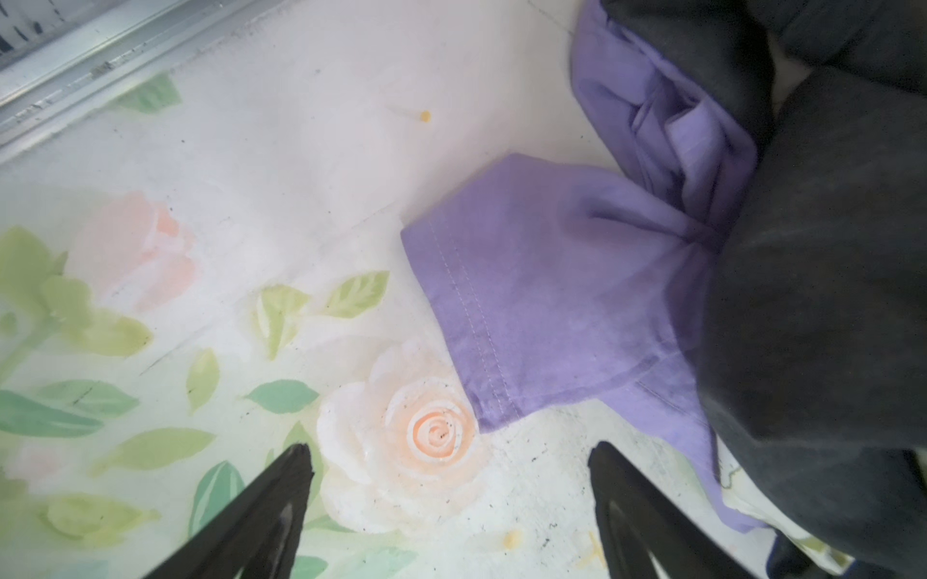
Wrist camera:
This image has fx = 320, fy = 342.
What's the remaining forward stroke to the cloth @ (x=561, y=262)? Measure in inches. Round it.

Around 2 inches.

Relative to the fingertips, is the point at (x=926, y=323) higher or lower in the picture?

Higher.

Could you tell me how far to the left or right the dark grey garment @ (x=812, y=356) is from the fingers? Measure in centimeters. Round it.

11 centimeters right.

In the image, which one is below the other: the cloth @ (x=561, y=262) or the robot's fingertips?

The robot's fingertips.

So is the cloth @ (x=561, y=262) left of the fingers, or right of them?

Right.

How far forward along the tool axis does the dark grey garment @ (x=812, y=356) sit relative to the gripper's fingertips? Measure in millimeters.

Around 12 millimeters.

